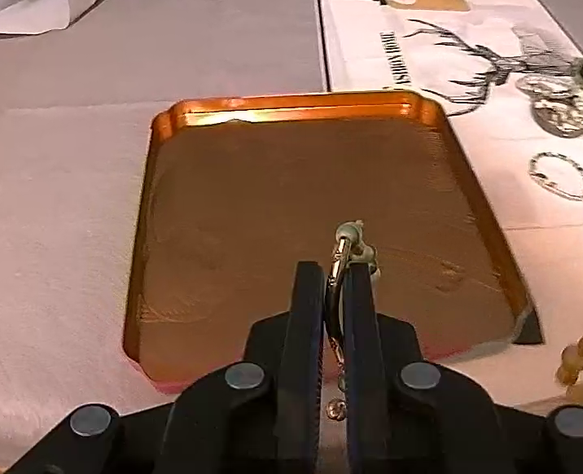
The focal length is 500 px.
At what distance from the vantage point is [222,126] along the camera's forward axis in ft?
1.422

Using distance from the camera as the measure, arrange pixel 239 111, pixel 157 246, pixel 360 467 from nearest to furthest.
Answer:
pixel 360 467 → pixel 157 246 → pixel 239 111

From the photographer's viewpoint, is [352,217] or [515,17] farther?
[515,17]

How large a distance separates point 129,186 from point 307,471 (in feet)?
1.160

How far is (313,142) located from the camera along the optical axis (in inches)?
16.51

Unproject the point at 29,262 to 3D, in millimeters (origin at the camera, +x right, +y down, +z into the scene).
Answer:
(-199, 27, 346)

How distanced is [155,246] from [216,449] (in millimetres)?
299

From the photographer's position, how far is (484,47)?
51.2 cm

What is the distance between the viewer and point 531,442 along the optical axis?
71mm

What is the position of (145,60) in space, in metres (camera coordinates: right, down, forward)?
(-0.163, -0.186, 0.507)

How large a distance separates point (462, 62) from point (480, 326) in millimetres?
316

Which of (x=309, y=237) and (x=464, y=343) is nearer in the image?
(x=464, y=343)

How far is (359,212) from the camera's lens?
371mm

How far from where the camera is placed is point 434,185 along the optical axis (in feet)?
1.264

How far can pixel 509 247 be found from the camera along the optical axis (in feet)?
1.052

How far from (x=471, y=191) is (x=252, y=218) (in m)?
0.168

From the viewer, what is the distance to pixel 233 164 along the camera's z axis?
40.4 centimetres

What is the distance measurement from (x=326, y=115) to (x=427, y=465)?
39.5cm

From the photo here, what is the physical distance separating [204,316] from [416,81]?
312 mm

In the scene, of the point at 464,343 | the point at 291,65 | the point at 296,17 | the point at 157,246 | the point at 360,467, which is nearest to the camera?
the point at 360,467

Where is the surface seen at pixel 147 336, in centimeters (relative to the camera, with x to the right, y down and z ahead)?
(-9.3, 6.6, 31.2)

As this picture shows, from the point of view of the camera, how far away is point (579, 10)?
585 millimetres

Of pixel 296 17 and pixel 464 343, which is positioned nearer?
pixel 464 343
